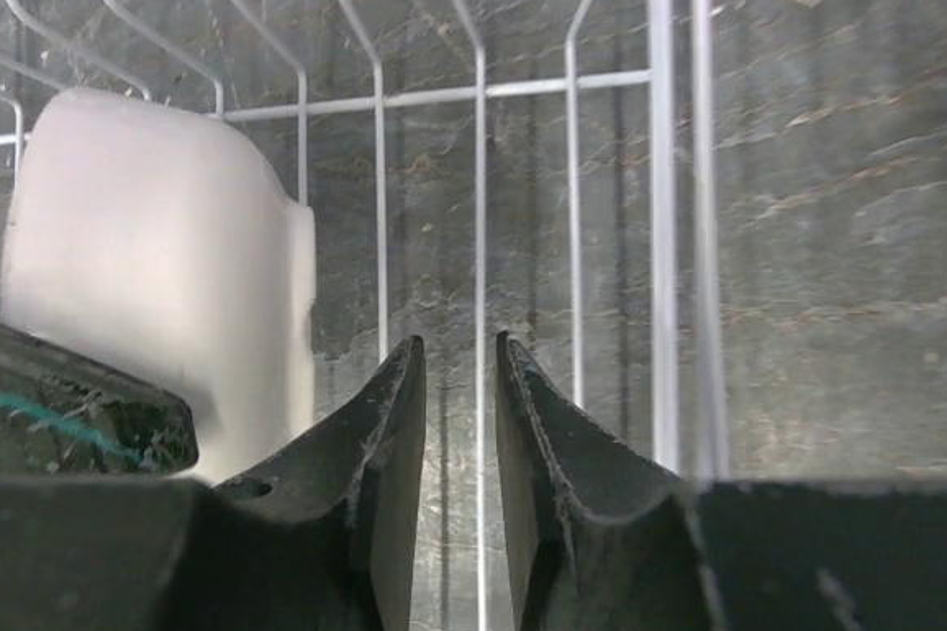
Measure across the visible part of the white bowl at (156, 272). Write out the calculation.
Physical size ≈ 7.8 cm
Edges: (26, 151), (314, 383)
Size in the image = √((314 − 26)² + (383 − 151)²) = 370 px
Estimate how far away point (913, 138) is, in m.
0.200
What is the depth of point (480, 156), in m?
0.239
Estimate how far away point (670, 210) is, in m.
0.220
